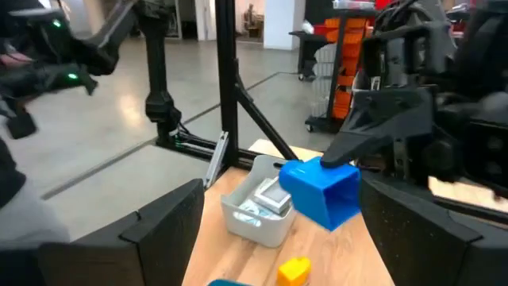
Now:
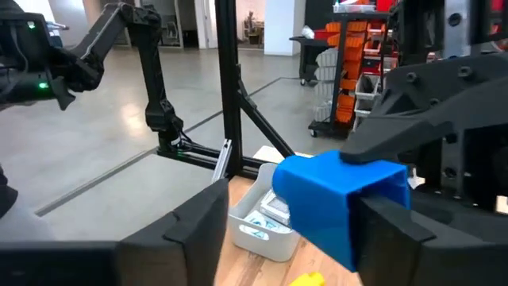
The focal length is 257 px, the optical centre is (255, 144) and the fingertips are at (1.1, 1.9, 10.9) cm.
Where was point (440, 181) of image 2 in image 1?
[394, 167]
